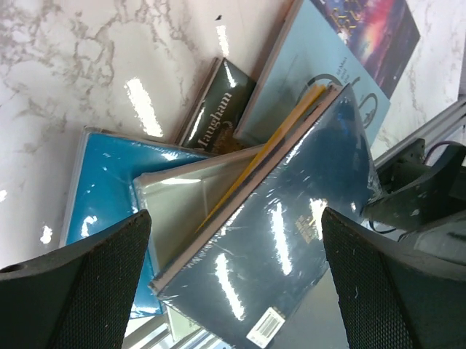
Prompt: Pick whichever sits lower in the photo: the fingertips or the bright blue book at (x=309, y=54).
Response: the fingertips

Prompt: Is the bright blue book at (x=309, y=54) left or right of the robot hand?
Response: right

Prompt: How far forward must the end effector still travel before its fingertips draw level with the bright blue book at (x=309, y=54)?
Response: 19.6 centimeters

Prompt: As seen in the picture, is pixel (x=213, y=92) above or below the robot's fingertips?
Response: above

